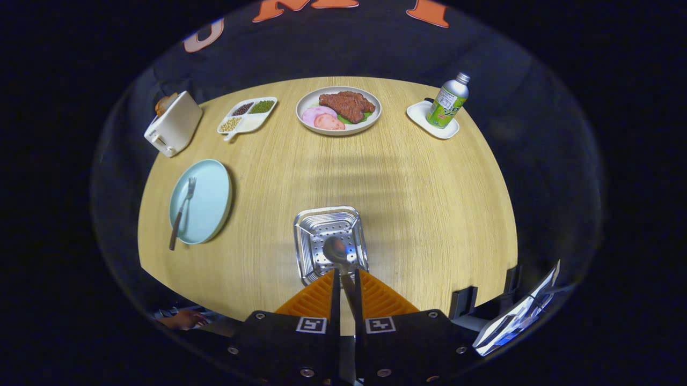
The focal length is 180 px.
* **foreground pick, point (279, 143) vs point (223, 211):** point (223, 211)
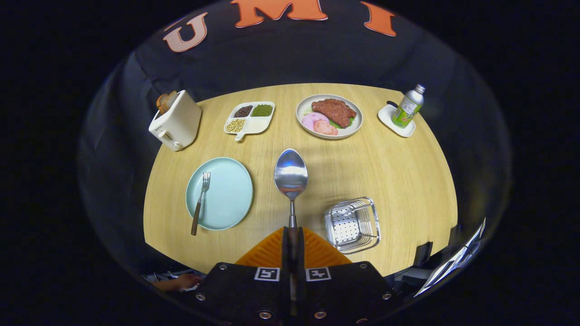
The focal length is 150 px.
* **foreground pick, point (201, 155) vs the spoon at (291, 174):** spoon at (291, 174)
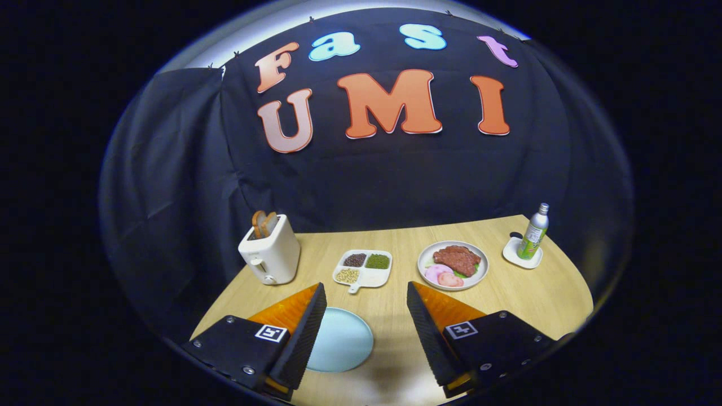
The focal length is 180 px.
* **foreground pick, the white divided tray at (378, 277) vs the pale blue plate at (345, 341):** pale blue plate
